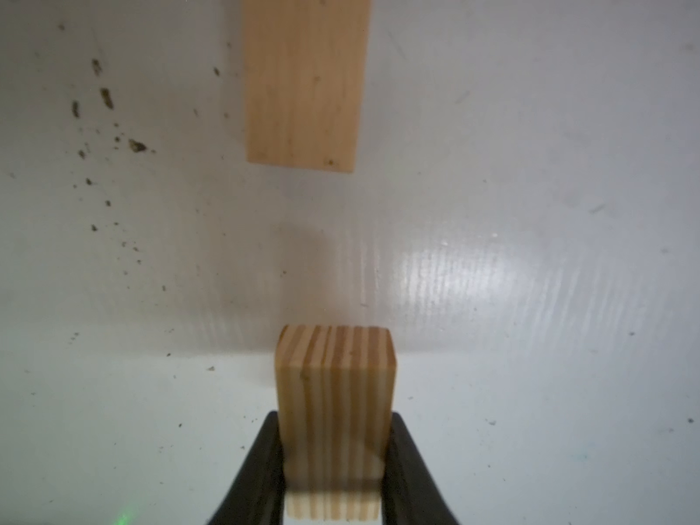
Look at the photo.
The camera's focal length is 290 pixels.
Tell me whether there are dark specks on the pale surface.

Yes, dark specks are scattered across the pale surface.

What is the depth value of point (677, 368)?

Approximately 12.5 cm

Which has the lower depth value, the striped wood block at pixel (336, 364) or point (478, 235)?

The striped wood block at pixel (336, 364)

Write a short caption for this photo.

A gripper holds a striped wooden block above a speckled pale surface, with another wooden piece nearby.

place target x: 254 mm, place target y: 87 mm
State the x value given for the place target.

The place target's x value is 254 mm.

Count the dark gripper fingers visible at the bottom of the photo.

There are two dark gripper fingers.

